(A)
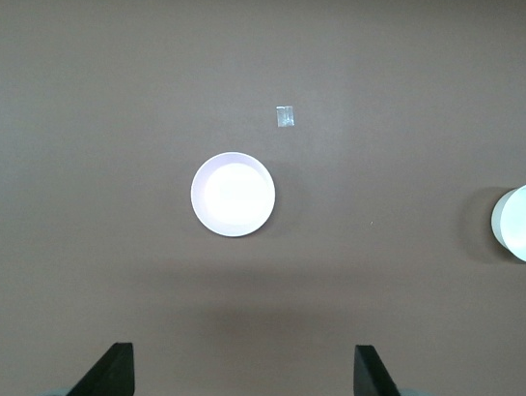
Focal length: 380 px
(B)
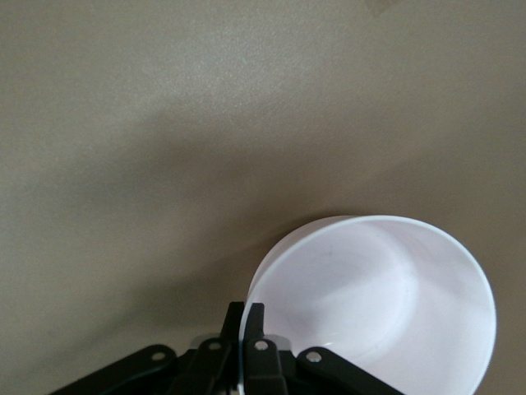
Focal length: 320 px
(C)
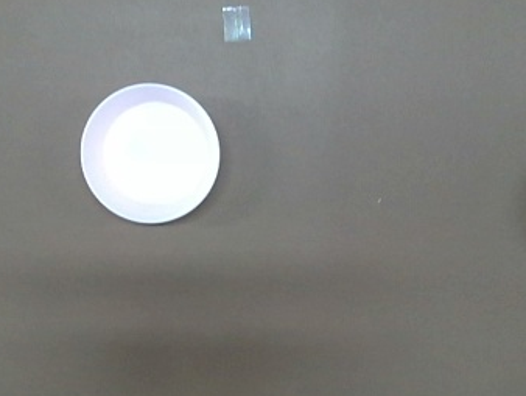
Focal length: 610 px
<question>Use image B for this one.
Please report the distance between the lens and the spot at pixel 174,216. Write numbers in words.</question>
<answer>six inches</answer>
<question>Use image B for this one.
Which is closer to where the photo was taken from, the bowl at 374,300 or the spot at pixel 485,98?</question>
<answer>the spot at pixel 485,98</answer>
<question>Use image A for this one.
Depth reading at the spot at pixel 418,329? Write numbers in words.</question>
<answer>twenty-three inches</answer>
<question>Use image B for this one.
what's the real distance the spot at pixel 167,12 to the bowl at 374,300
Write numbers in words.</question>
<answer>seven inches</answer>
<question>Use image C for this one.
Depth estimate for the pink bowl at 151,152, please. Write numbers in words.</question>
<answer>twenty-one inches</answer>
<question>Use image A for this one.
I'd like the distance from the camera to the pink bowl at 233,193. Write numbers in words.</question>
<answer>twenty-two inches</answer>
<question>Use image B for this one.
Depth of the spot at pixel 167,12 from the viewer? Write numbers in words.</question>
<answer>five inches</answer>
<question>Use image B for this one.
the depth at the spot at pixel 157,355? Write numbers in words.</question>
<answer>four inches</answer>
